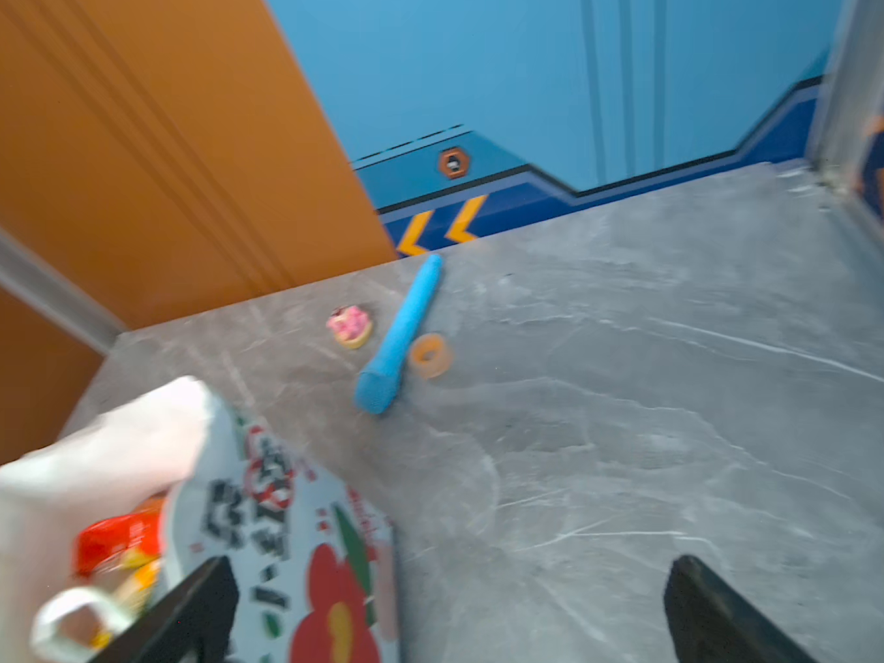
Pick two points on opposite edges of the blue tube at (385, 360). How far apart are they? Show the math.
Physical size: about 20.5 cm
Edges: (367, 411), (421, 267)
Size in the image = sqrt((421 - 367)^2 + (411 - 267)^2) = 154 px
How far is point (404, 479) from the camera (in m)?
0.464
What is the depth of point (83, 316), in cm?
82.4
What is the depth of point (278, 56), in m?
0.509
